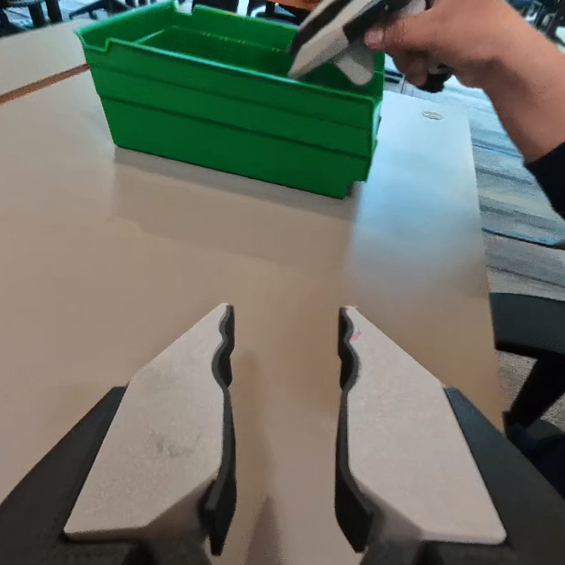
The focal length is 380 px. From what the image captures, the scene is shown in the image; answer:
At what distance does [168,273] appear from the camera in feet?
1.027

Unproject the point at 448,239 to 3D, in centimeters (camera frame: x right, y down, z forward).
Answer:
(17.4, -4.0, 40.6)

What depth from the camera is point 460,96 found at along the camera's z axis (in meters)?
3.802

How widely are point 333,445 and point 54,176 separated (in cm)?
37.1

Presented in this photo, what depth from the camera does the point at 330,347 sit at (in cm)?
27.3

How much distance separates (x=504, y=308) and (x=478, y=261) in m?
0.084

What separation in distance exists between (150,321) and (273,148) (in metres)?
0.231

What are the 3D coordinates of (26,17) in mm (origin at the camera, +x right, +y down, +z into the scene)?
(-1954, -1974, 3358)

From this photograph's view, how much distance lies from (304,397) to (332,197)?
0.263 metres

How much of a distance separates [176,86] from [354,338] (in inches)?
14.51

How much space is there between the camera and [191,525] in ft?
0.203

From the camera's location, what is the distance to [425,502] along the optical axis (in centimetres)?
6.1

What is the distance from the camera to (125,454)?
2.82 inches

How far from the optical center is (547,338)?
1.320 ft

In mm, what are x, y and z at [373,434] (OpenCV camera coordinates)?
(19, 32, 76)

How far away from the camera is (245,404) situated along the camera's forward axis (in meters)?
0.229

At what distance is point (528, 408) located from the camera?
0.507 meters
